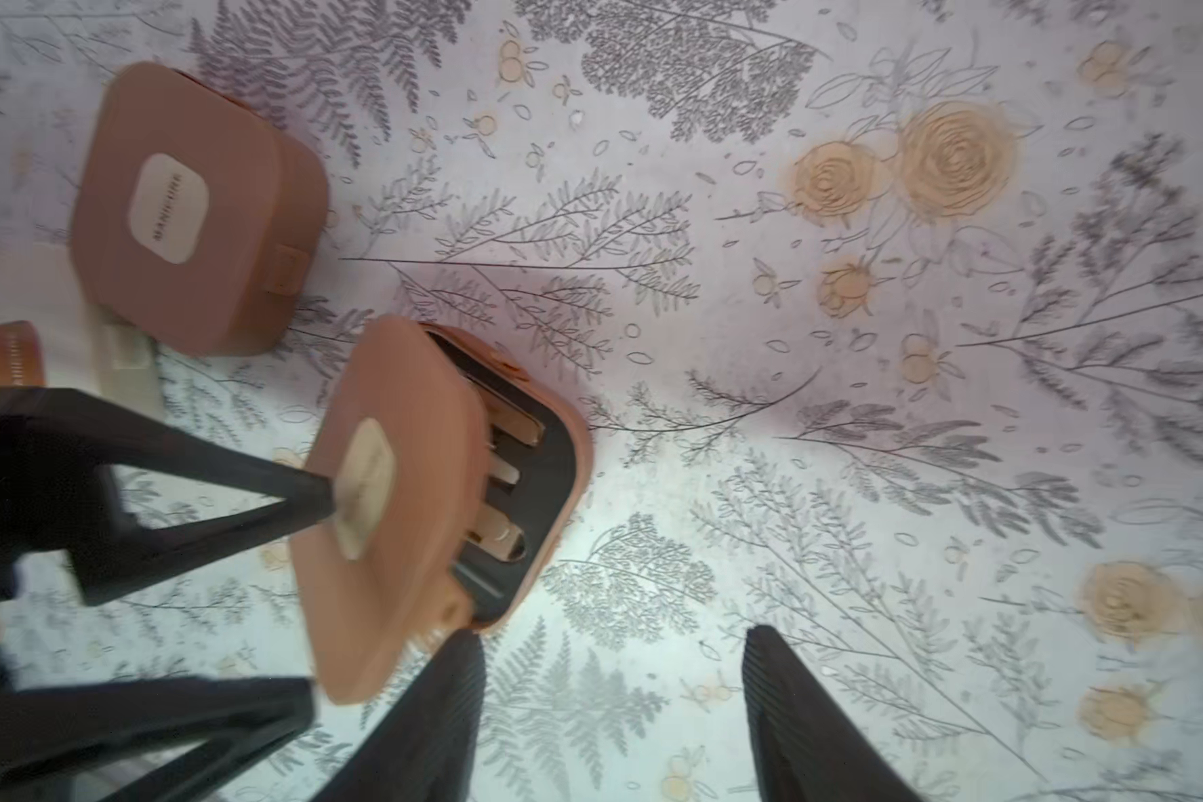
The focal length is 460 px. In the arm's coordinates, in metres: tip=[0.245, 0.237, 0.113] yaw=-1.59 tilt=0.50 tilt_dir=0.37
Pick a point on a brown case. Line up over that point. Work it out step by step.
Brown case: pixel (192, 261)
Where the gripper would land: (662, 525)
Error right in the picture ~ -0.211 m
Error up in the picture ~ 0.107 m
Picture right, in the arm's axes = (cos(yaw), sin(yaw)) = (cos(-1.59), sin(-1.59)) = (-0.019, -1.000)
Picture up, in the arm's axes = (-sin(yaw), cos(yaw)) = (1.000, -0.019)
Move = error right * picture right + error up * picture up = -0.211 * (-0.019, -1.000) + 0.107 * (1.000, -0.019) = (0.111, 0.209) m
Target = tip + move = (0.245, 0.237) + (0.111, 0.209) = (0.356, 0.446) m
Distance to move = sqrt(0.111**2 + 0.209**2) = 0.237 m
Lined up already (within 0.02 m)? 0.237 >= 0.02, so no
